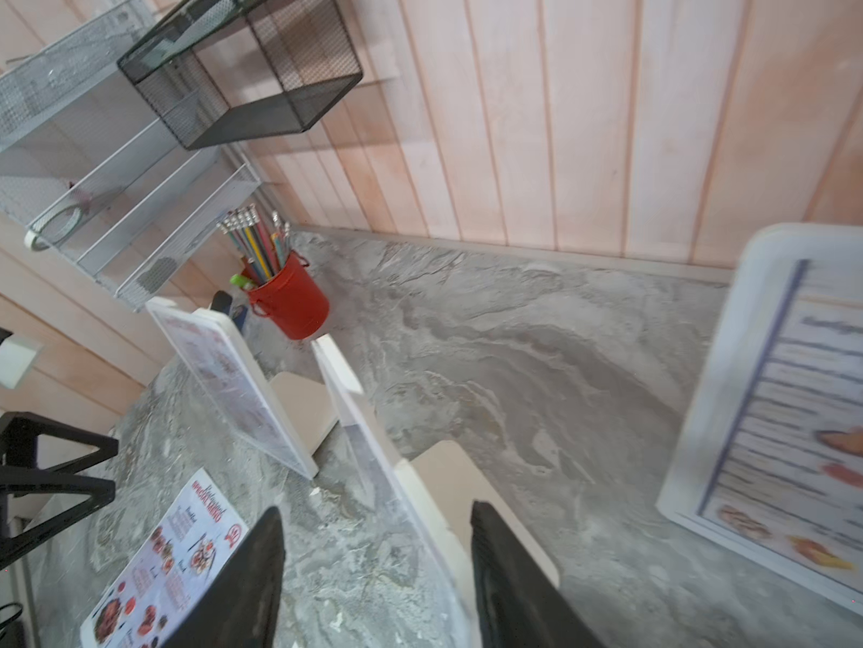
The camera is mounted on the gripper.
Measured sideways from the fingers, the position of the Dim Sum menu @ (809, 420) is 22.1 cm right.
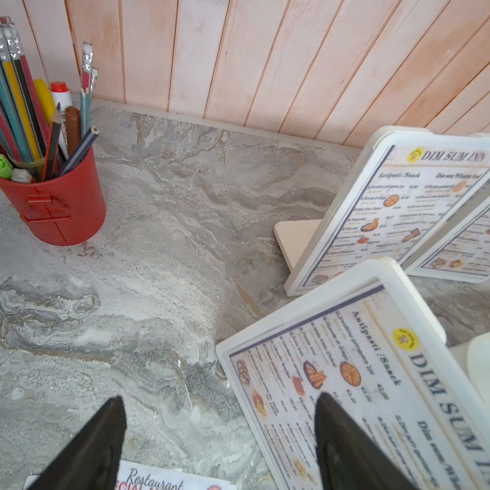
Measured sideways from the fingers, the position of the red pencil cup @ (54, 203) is 15.3 cm left.
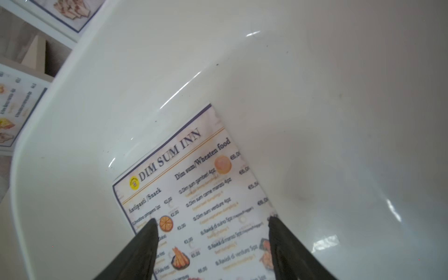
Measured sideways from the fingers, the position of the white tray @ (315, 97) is 6.3 cm right.
